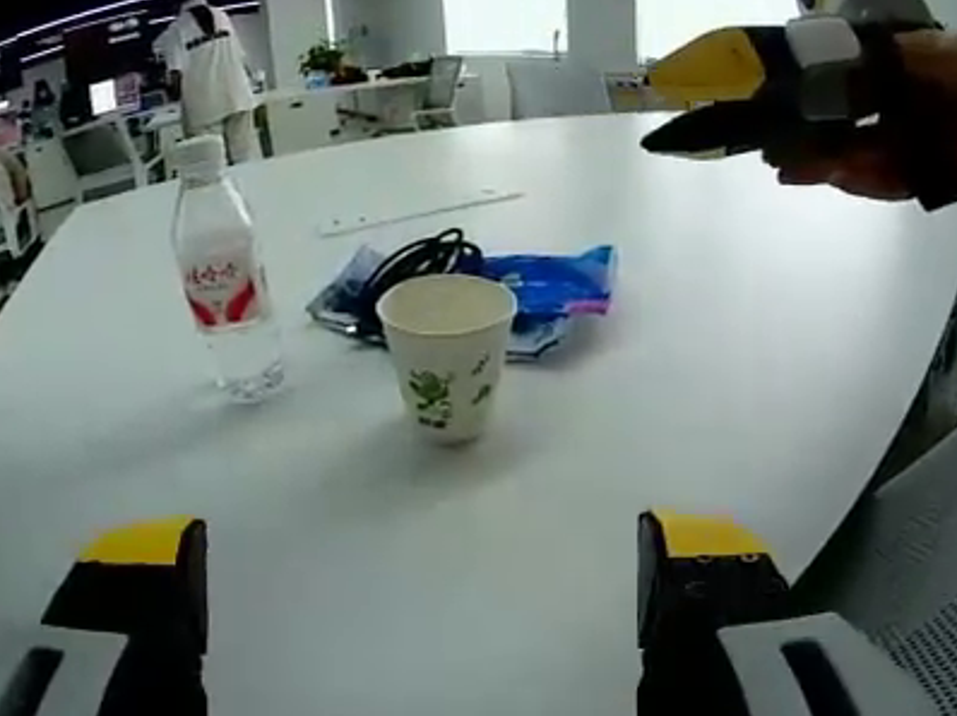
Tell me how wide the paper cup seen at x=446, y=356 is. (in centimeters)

~6.1 centimeters.

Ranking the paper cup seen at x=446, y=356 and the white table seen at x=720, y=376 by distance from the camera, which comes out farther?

The white table.

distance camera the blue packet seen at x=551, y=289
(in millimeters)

~387 millimeters.

